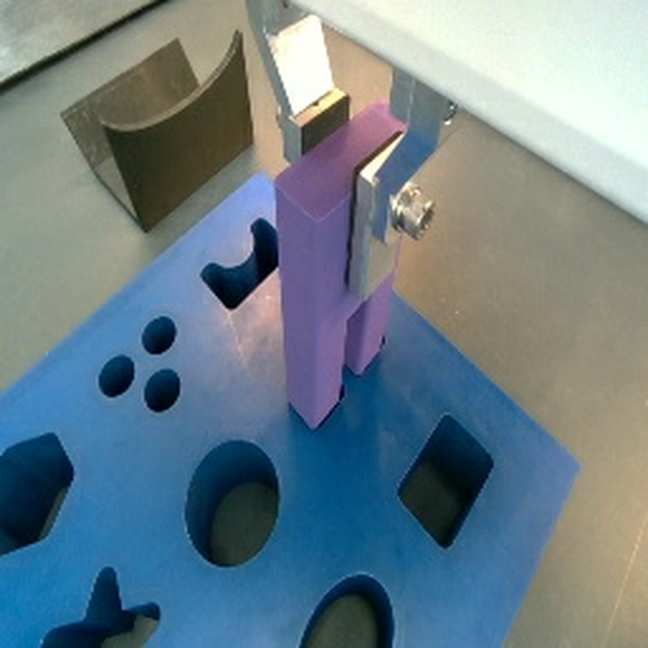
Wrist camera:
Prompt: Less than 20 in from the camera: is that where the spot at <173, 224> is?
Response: Yes

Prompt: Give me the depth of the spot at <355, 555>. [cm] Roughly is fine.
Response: Approx. 17 cm

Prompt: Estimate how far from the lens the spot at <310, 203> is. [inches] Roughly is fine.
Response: Approx. 5 in

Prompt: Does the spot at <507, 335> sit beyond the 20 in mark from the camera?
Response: No

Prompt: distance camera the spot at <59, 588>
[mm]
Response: Approx. 164 mm

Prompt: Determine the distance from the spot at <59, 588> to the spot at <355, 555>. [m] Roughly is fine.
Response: Approx. 0.12 m

